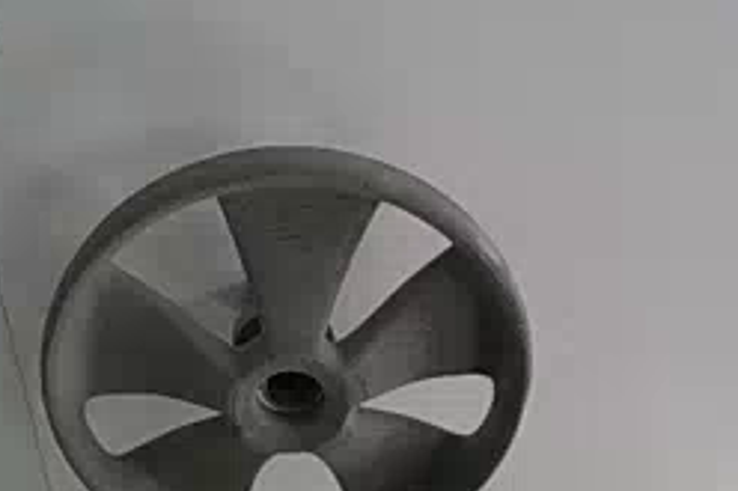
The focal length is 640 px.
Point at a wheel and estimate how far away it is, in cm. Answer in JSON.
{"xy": [284, 388], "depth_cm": 40.4}
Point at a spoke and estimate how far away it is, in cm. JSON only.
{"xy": [197, 456], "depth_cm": 42.1}
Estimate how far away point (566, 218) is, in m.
0.489
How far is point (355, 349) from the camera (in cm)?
39.1
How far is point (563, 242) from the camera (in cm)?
49.8
